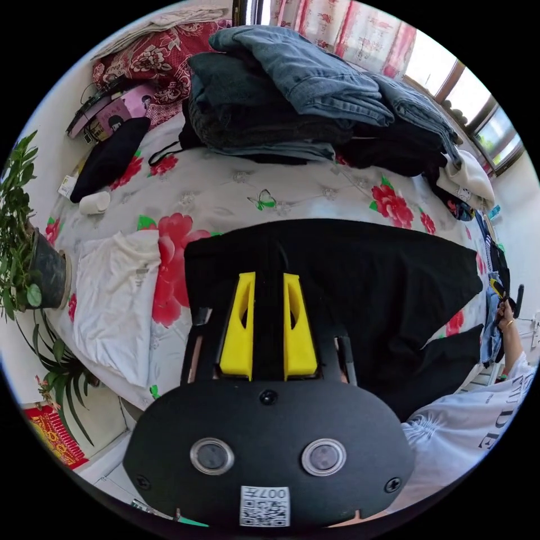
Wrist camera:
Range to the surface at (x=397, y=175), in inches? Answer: 14.0 in
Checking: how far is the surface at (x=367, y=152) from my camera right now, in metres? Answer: 0.300 m
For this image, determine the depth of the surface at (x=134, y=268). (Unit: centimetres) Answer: 21.8 cm
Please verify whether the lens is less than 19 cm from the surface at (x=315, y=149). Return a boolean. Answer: false
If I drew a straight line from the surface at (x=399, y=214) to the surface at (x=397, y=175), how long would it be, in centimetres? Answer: 18.6 cm
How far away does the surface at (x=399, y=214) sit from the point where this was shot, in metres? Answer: 0.316 m
